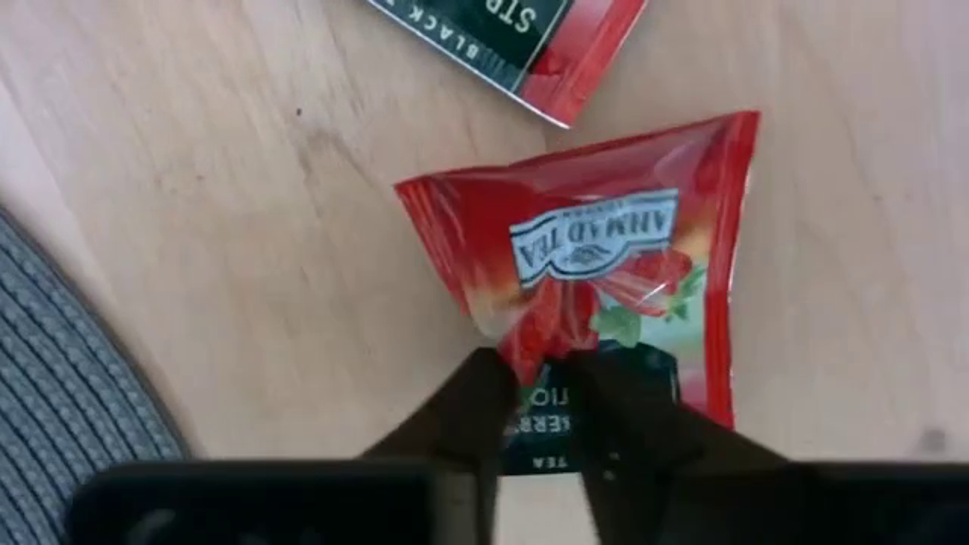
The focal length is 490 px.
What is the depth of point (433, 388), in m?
0.087
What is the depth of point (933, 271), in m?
0.088
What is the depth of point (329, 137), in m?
0.079
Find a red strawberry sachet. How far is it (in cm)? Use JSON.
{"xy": [580, 236], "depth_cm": 7.9}
